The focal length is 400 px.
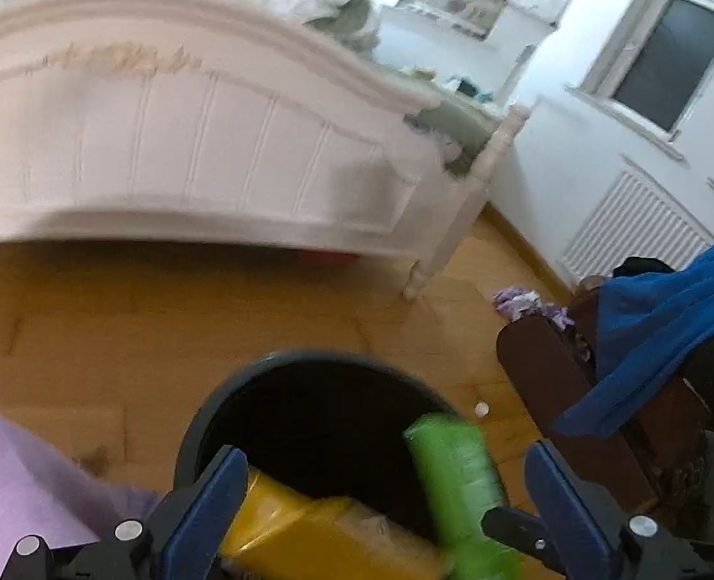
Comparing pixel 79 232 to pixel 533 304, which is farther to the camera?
pixel 533 304

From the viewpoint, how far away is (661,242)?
49.47 inches

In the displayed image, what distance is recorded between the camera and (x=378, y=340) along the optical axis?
3.556ft

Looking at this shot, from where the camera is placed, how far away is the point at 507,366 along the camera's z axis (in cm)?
119.4

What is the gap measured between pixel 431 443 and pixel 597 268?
1671 mm

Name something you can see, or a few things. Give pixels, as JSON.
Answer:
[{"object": "yellow packet", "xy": [324, 548]}]

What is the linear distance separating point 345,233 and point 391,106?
1.193 ft

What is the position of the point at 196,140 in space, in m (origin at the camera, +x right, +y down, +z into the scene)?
(-0.332, -0.316, 0.734)

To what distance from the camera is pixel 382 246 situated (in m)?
1.13

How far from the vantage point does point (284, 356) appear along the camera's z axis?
1.073 feet

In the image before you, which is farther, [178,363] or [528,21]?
[528,21]

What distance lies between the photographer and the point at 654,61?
1.37 meters

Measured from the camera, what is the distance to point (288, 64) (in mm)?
685

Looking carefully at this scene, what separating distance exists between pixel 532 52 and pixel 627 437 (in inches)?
86.16

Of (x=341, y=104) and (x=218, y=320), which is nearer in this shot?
(x=341, y=104)

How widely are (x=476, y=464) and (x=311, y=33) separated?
0.74m

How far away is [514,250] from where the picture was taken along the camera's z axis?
206.2 centimetres

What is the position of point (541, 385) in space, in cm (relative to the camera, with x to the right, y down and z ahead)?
(53.4, 26.7, 104.3)
